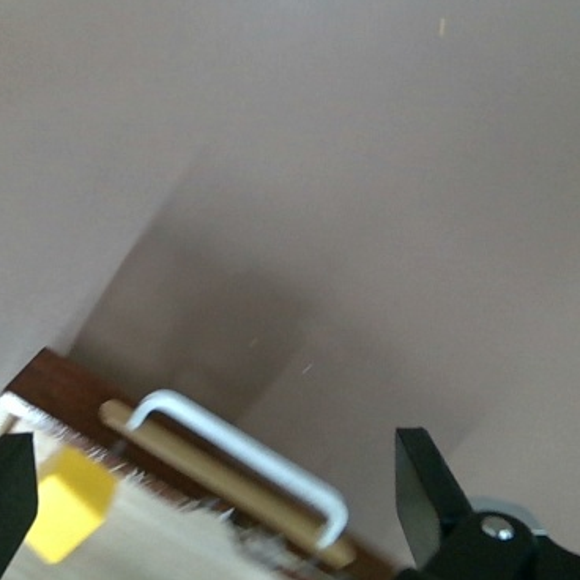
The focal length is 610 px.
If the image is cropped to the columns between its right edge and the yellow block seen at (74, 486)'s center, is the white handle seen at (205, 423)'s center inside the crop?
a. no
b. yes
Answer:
b
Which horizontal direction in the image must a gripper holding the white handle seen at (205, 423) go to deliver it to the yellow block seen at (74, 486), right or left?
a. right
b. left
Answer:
b
